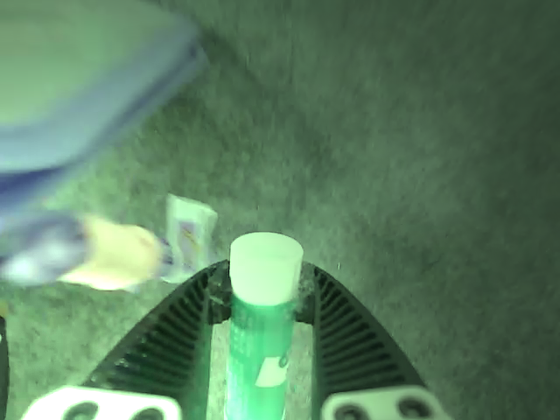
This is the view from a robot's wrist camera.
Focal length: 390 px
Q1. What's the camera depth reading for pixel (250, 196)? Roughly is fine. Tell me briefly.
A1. 23 centimetres from the camera.

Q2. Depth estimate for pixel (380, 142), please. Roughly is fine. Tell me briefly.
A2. 24 centimetres, roughly.

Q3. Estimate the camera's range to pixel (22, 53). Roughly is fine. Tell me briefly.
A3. Roughly 23 centimetres from the viewpoint.

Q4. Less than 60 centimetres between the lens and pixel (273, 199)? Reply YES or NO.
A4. YES

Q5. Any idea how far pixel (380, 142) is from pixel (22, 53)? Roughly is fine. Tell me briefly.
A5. Approximately 22 centimetres.

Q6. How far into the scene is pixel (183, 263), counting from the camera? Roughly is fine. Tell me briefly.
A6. 23 centimetres, roughly.

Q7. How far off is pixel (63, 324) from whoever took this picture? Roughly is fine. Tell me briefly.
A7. Pixel (63, 324) sits about 23 centimetres away.

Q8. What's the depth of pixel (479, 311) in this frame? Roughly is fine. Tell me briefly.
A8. Pixel (479, 311) sits about 23 centimetres away.

